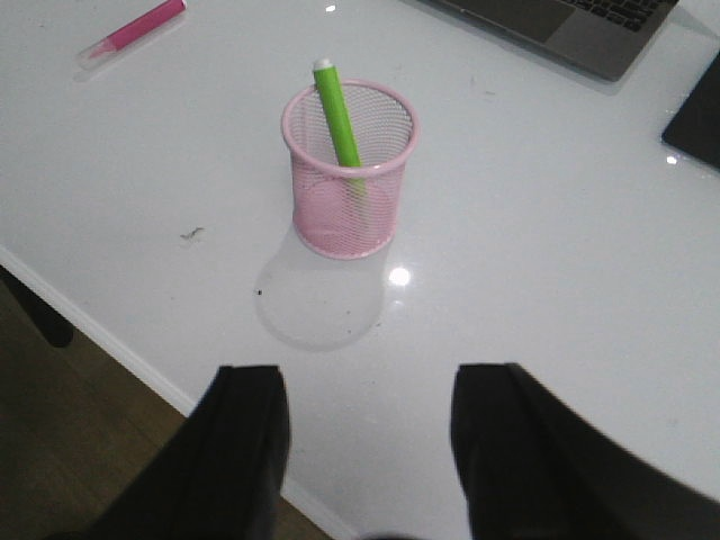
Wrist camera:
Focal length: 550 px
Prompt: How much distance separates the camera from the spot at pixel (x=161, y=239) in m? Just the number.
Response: 0.416

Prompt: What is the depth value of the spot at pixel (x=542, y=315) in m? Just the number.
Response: 0.396

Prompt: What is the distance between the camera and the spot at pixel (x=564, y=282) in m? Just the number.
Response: 0.412

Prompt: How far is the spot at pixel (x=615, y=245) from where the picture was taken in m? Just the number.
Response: 0.435

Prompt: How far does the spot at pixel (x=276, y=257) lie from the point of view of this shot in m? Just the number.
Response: 0.412

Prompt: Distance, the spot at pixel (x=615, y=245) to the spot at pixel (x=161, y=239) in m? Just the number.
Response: 0.349

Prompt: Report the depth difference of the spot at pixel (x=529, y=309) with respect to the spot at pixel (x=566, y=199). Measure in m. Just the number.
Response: -0.062

